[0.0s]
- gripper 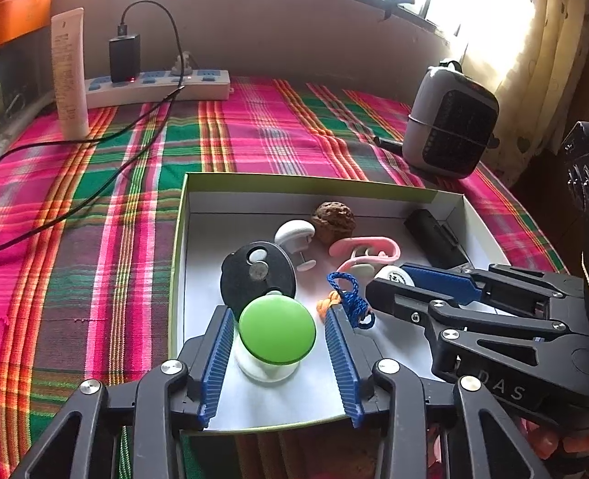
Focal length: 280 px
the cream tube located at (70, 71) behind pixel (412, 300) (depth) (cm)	4
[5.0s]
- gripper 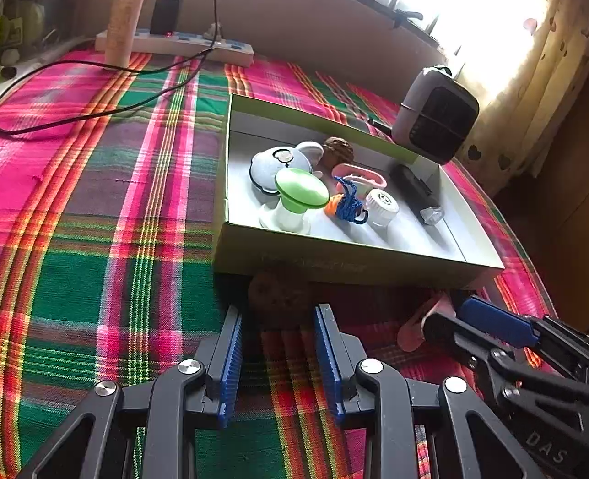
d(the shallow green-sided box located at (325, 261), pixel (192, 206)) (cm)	8
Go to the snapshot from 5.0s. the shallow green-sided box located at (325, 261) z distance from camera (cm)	14
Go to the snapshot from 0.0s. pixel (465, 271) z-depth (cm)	15
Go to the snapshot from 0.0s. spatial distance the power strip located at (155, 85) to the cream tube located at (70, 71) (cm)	13
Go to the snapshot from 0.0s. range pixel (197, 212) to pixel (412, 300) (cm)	15
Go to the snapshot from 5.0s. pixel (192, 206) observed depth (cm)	16
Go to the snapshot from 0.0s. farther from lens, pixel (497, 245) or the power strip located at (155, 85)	power strip located at (155, 85)
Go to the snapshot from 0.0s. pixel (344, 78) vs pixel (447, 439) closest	pixel (447, 439)
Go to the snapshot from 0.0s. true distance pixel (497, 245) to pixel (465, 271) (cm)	8
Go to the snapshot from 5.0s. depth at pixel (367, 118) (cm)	42
